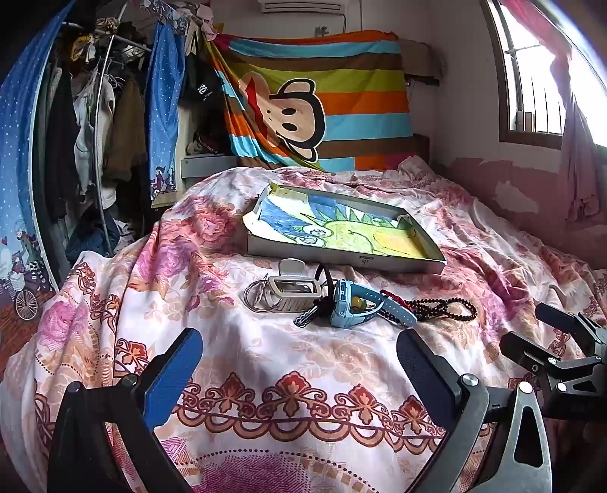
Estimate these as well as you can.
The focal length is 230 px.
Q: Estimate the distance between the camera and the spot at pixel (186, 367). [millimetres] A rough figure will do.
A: 88
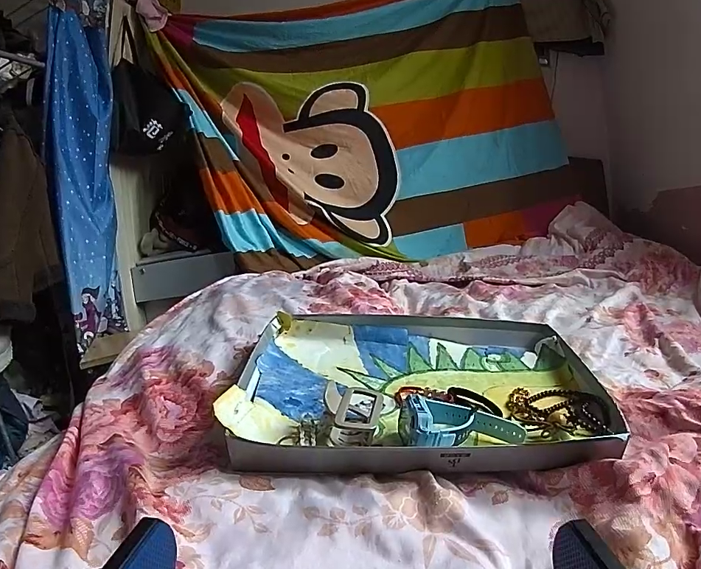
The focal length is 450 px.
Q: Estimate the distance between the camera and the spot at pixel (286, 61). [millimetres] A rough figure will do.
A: 1636
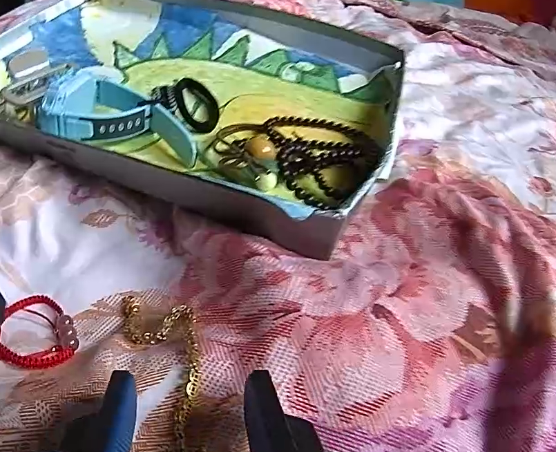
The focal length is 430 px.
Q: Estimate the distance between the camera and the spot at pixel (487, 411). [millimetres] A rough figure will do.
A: 140
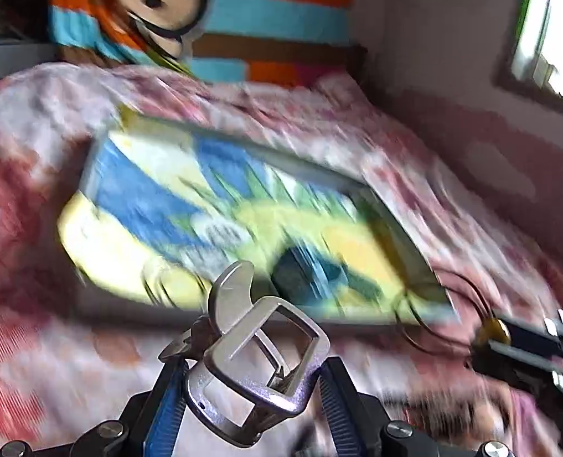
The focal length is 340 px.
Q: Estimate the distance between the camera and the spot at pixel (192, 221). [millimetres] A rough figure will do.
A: 289
